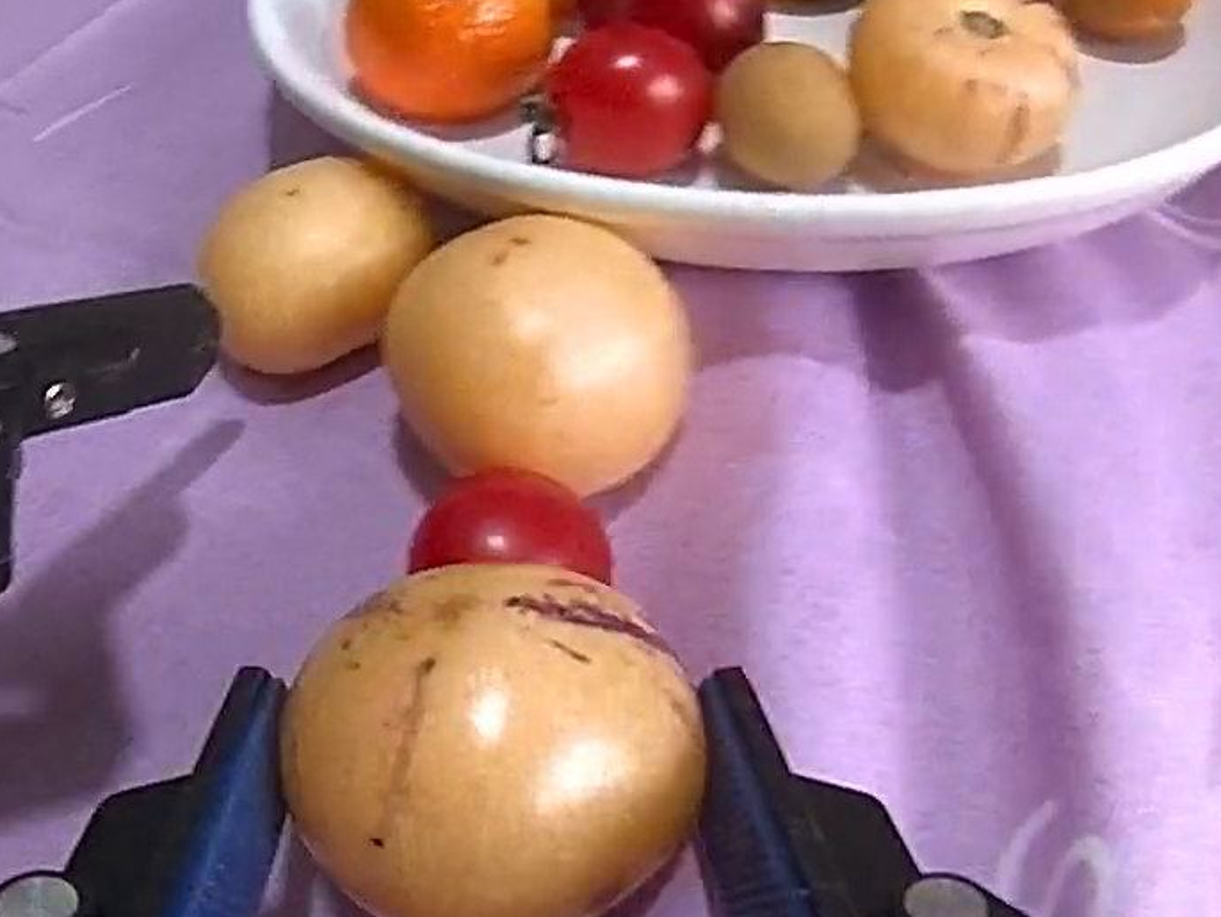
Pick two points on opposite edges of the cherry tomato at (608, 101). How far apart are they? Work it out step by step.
Actual span ~ 3.1 cm
Edges: (543, 101), (711, 101)
Span in pixels = 711 - 543 = 168 px
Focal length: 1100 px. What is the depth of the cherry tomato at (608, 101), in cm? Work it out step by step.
Distance from the camera = focal length * actual span / span in pixels = 1100 * 3.1 / 168 = 20.3 cm
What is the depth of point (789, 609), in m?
0.152
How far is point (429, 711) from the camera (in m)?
0.098
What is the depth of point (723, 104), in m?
0.193
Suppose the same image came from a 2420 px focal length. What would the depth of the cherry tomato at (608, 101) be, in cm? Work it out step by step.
Distance from the camera = focal length * actual span / span in pixels = 2420 * 3.1 / 168 = 44.7 cm
